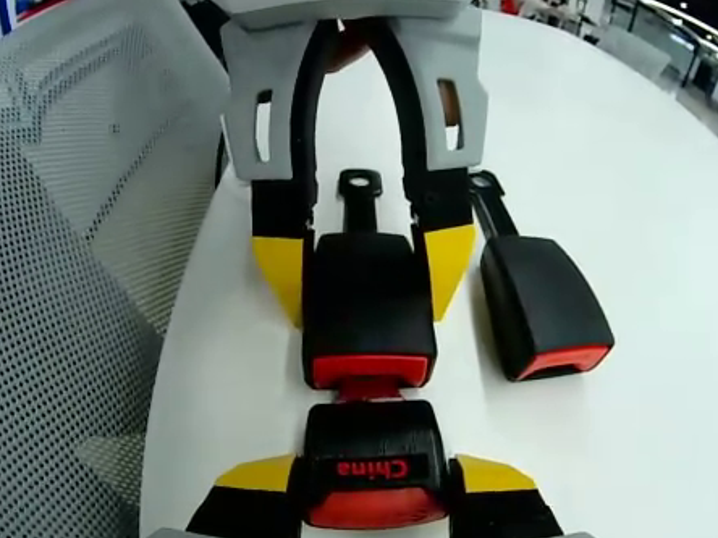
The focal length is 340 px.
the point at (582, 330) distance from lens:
12.7 cm.
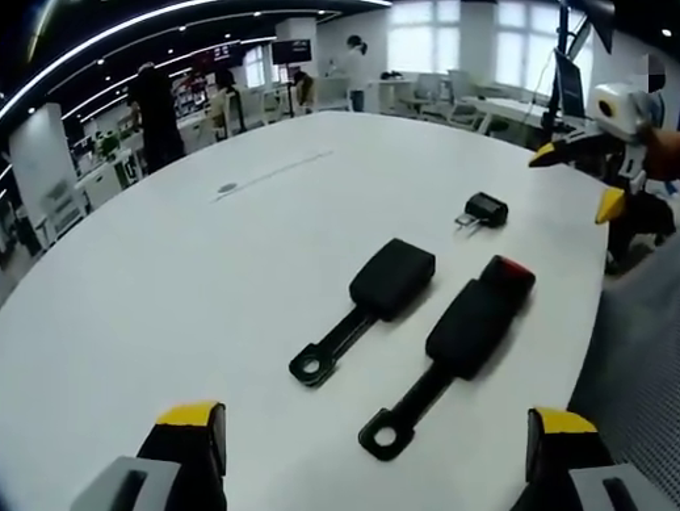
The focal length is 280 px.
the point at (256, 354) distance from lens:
21.6 cm.
